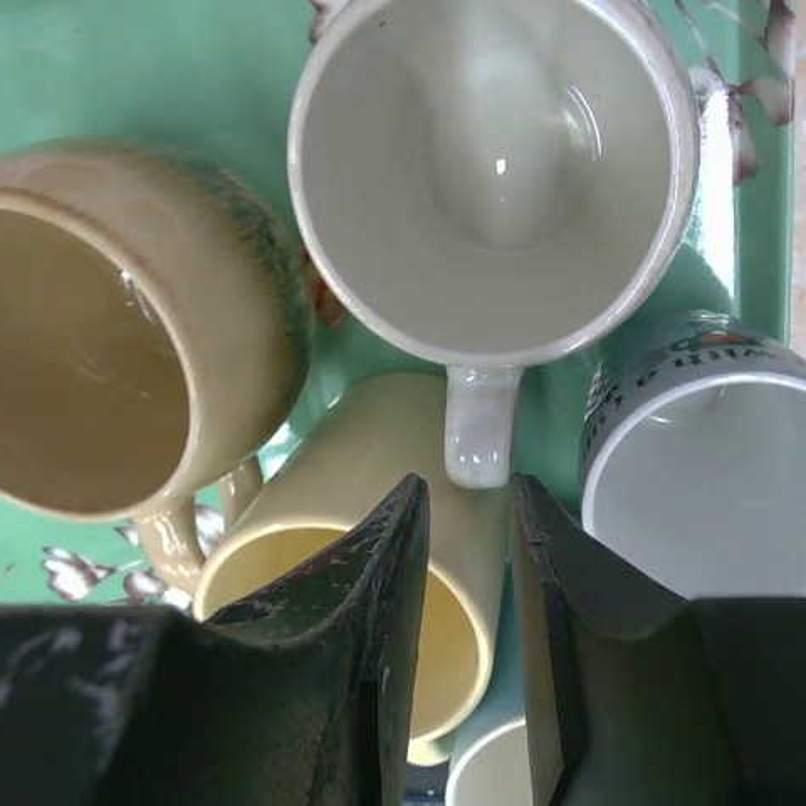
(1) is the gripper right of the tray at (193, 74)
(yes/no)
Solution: yes
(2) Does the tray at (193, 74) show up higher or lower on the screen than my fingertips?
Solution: higher
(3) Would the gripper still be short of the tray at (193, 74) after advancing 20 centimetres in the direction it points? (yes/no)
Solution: no
